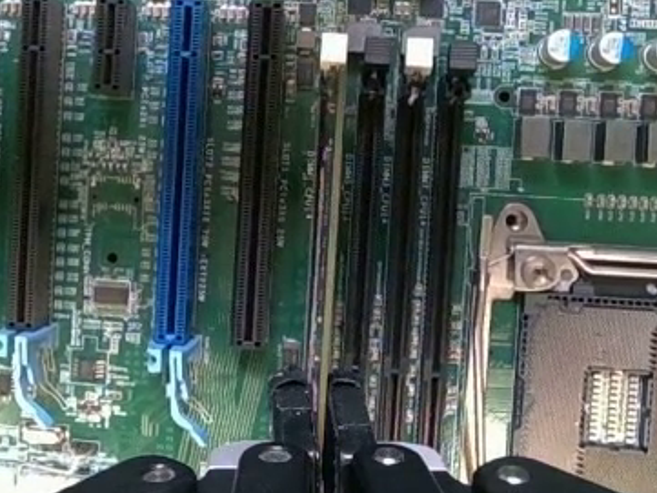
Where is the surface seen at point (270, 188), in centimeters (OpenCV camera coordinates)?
(-1.6, -1.5, 18.8)

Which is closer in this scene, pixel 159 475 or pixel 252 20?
pixel 159 475

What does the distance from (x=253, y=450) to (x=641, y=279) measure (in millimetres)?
123

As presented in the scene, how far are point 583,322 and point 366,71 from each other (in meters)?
0.085

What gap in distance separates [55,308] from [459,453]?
11.6cm

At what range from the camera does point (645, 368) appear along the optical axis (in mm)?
194

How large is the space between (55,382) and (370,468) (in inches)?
4.76

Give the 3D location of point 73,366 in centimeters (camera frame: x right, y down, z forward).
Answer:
(-7.1, 3.4, 19.6)

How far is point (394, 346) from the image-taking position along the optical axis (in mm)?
192

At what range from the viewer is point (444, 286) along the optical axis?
191 mm

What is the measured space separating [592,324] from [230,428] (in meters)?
0.099

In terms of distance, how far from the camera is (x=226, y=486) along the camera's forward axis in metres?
0.107

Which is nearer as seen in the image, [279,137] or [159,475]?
[159,475]

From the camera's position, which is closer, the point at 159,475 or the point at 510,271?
the point at 159,475

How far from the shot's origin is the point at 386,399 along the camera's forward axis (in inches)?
7.61

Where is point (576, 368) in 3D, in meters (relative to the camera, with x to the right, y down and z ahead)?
(0.063, 0.031, 0.194)

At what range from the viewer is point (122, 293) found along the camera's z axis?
194 millimetres

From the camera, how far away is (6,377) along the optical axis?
7.72 inches

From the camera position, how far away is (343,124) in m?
0.186

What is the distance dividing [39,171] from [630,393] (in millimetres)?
166

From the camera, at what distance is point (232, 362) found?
19.5 cm
